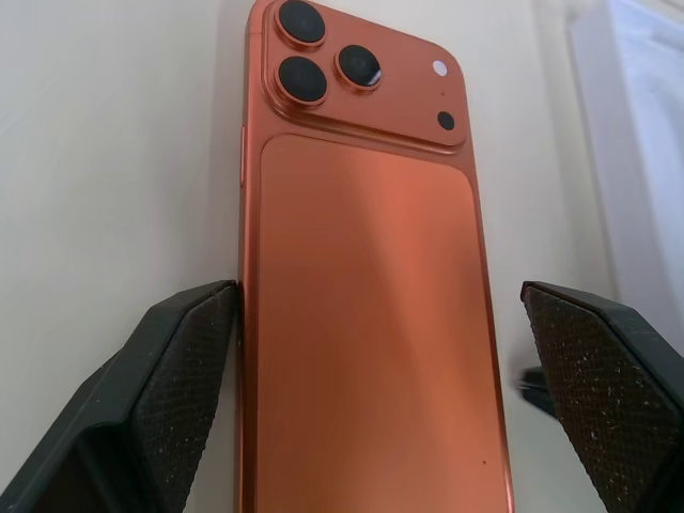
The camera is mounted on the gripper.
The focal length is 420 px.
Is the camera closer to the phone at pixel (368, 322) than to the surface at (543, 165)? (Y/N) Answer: Y
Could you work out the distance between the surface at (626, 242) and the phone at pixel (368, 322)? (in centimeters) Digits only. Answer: 13.7
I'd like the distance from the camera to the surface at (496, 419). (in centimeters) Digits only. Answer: 11.0
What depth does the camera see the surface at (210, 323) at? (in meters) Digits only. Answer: 0.082
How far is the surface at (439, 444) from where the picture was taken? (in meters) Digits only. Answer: 0.103
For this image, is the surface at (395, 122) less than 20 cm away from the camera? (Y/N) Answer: Y
